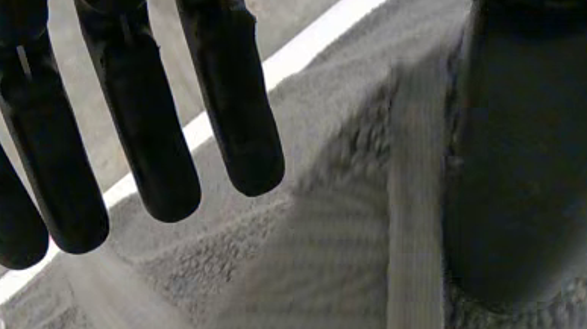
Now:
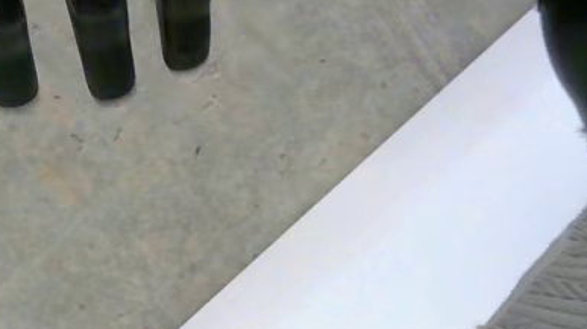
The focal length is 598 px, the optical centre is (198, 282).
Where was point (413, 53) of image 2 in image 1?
[182, 79]
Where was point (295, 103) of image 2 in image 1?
[81, 113]
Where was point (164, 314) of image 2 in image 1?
out of view
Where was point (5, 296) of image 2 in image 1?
out of view
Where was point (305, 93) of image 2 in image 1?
[90, 105]
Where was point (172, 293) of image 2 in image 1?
out of view
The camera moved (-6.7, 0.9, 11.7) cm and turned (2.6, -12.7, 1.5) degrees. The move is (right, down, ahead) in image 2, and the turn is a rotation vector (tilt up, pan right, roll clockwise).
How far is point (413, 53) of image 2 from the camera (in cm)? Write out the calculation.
In image 1: (182, 79)
Lens distortion: small
Corrected for the turn = (182, 79) rotated by (-2.6, 12.7, -1.5) degrees = (310, 104)
Disparity in x = 310 - 413 = -103 px
Pixels from centre = 310 - 198 = 112 px
Depth = (focal length * move right - pixels from centre * move ahead) / disparity = (598 * (-6.7) - 112 * 11.7) / (-103) = (-4006.6 - 1310.4) / (-103) = -5317 / (-103) = 51.6 cm
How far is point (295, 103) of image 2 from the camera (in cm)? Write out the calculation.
In image 1: (81, 113)
Lens distortion: small
Corrected for the turn = (81, 113) rotated by (-2.6, 12.7, -1.5) degrees = (212, 146)
Disparity in x = 212 - 295 = -83 px
Pixels from centre = 212 - 198 = 14 px
Depth = (focal length * move right - pixels from centre * move ahead) / disparity = (598 * (-6.7) - 14 * 11.7) / (-83) = (-4006.6 - 163.8) / (-83) = -4170.4 / (-83) = 50.2 cm
